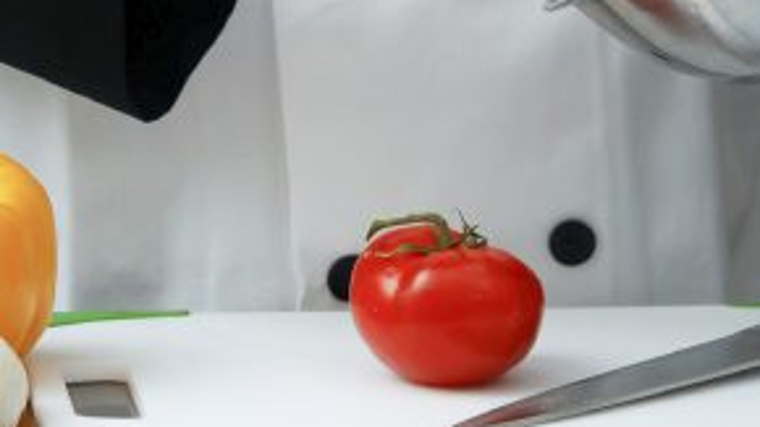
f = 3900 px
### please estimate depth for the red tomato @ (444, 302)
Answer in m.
The red tomato @ (444, 302) has a depth from the camera of 1.42 m.

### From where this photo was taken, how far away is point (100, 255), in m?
In this image, the depth of point (100, 255) is roughly 1.61 m.

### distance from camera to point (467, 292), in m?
From the viewpoint of this photo, point (467, 292) is 1.43 m away.

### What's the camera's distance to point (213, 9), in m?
Relative to the camera, point (213, 9) sits at a depth of 1.56 m.

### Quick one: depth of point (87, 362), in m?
The scene depth at point (87, 362) is 1.45 m.

